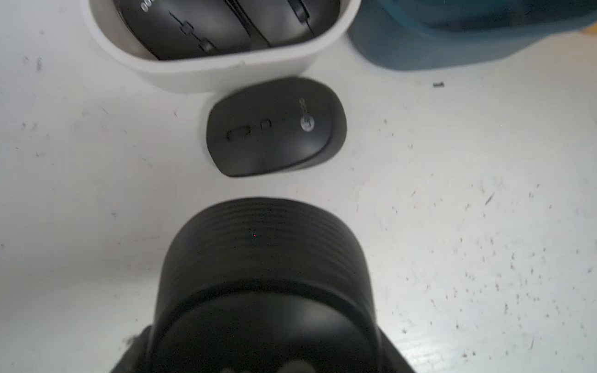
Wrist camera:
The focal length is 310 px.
Which is at a greater distance from the camera, the spot at pixel <448, 296> or the spot at pixel <125, 281>? Answer: spot at pixel <448, 296>
Estimate the real-world distance between the spot at pixel <432, 252> and the spot at pixel <540, 138>. Give it in centimetres. Number only. Answer: 12.2
depth from camera for the spot at pixel <100, 14>
Give it in centimetres. Number only. Answer: 15.6
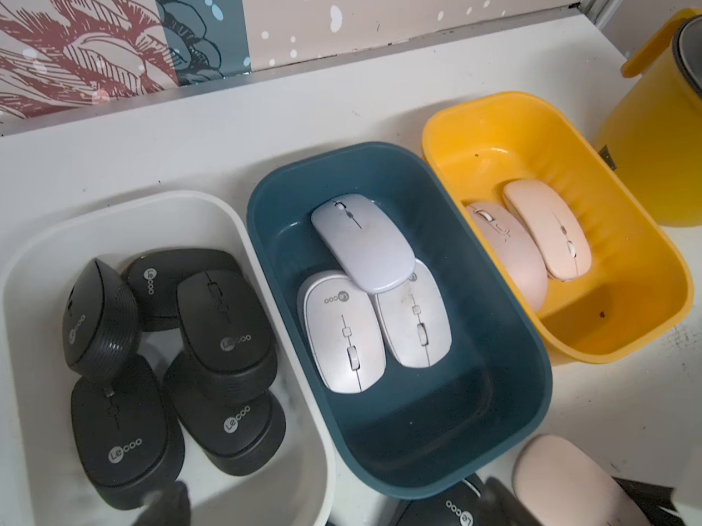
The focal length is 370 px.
Which is at a greater distance from the camera, the spot at pixel <34, 412> or the spot at pixel <351, 404>? Answer: spot at pixel <351, 404>
Estimate the real-world distance between the spot at pixel <53, 208> and the spot at pixel <418, 164>. Give it in centimetres. Number only. Answer: 33.0
depth from camera for the spot at pixel <230, 124>
Give it in centimetres. Number only. Answer: 40.5
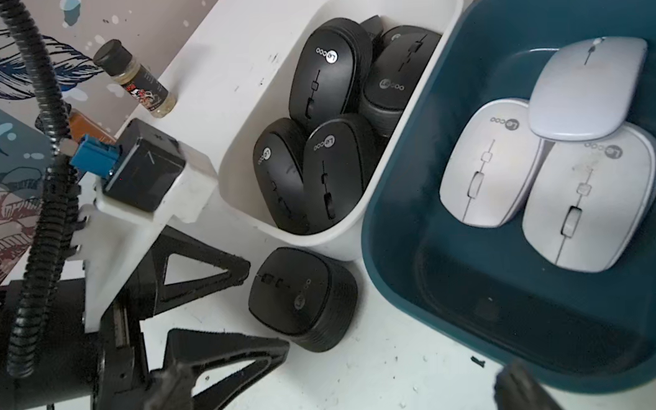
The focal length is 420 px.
Which is at a greater distance from the camera, the spot at pixel <31, 91> or the spot at pixel <153, 154>? Answer: spot at pixel <31, 91>
Estimate the real-world distance between the spot at pixel <173, 368> and the spot at pixel <651, 262>. Give it in centimetres. Number only. Answer: 25.0
depth from camera for the spot at pixel <386, 103>
Give it in centimetres. Number only. Answer: 31.2
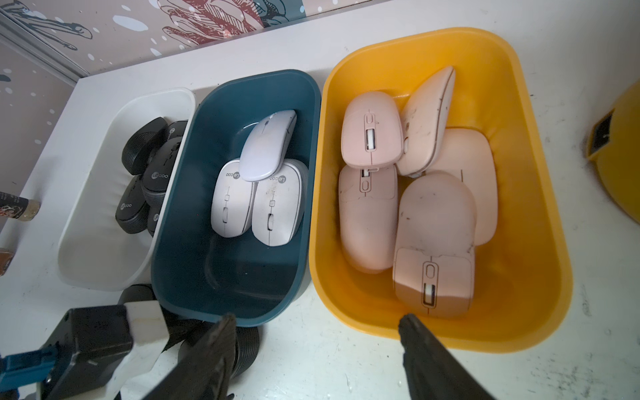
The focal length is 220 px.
Which is at a greater distance from the camera, the spot at pixel <463, 202> or the spot at pixel <221, 57>? Answer: spot at pixel <221, 57>
Estimate the real-world distance between the spot at pixel <463, 202> and the spot at pixel <255, 179>. Give it in centimetres. Number only. Answer: 19.4
depth from camera for the spot at pixel <166, 76>
Give it in centimetres. Number only. Answer: 44.8
